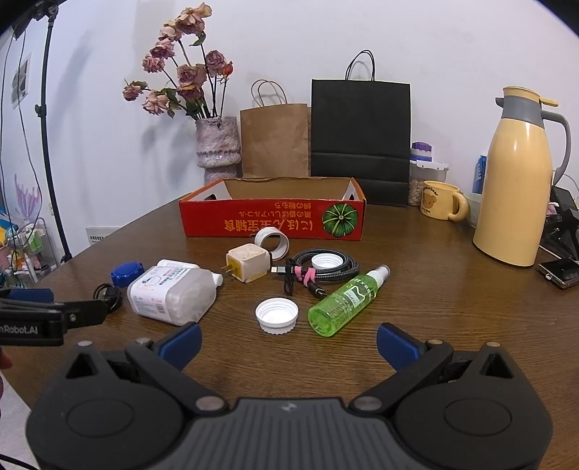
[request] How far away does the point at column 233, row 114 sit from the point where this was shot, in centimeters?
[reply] about 72.8 cm
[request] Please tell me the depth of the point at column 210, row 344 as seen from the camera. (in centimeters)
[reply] about 23.2 cm
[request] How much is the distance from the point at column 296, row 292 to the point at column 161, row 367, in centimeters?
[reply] about 24.5 cm
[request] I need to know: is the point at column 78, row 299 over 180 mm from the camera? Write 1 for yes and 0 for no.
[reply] 1
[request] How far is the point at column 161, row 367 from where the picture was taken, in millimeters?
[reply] about 68 mm
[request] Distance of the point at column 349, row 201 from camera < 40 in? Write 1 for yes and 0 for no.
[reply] 1
